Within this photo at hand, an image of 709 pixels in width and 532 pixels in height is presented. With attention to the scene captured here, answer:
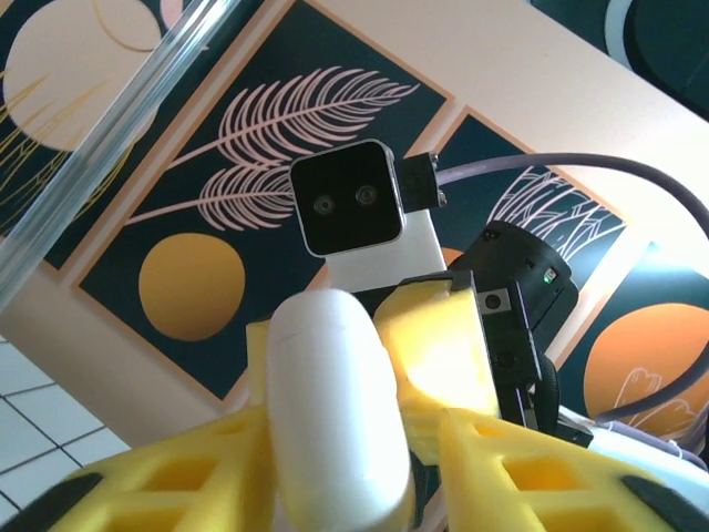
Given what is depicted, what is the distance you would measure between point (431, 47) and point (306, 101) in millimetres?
225

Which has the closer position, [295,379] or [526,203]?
[295,379]

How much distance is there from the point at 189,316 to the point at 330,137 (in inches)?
14.61

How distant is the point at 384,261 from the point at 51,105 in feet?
2.130

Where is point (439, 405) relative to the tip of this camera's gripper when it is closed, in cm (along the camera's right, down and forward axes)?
(1.8, -0.3, 0.5)

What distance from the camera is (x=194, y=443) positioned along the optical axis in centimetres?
7.3

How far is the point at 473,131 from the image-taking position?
27.76 inches

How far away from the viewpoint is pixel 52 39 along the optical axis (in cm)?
55.5

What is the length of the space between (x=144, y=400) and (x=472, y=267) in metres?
0.642

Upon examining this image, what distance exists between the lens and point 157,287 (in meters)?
0.718

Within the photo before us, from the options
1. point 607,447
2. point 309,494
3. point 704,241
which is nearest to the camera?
point 309,494

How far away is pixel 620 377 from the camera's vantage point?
673 millimetres

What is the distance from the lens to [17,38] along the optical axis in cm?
51.9

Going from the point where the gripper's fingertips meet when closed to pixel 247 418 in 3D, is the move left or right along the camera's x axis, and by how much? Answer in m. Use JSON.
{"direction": "left", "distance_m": 0.021}

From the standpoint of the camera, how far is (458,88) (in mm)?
711

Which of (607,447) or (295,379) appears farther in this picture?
(607,447)

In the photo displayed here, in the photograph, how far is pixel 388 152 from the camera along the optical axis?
0.176 metres

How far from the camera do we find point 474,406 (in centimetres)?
10.4

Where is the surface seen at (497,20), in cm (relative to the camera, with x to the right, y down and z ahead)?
(24.1, -40.9, 71.7)

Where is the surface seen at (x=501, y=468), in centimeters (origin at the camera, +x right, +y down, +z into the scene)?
(2.3, 3.1, 6.7)

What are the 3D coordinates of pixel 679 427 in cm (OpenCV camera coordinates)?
(49.9, 24.2, 66.1)

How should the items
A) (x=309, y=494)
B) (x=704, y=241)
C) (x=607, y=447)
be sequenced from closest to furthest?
(x=309, y=494)
(x=607, y=447)
(x=704, y=241)

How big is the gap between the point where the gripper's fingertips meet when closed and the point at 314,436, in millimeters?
25

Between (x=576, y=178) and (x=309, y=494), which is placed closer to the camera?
(x=309, y=494)

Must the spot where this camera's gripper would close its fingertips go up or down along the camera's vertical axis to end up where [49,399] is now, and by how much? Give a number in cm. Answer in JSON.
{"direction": "down", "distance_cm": 14.9}

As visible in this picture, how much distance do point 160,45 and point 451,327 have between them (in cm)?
78.6

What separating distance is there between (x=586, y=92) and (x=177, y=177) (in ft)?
2.236
